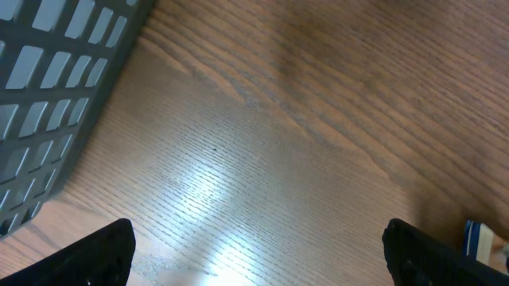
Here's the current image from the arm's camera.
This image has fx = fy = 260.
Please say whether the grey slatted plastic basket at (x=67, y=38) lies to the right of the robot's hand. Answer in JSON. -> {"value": false}
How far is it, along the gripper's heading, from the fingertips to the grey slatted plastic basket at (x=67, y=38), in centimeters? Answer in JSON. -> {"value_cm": 9.5}
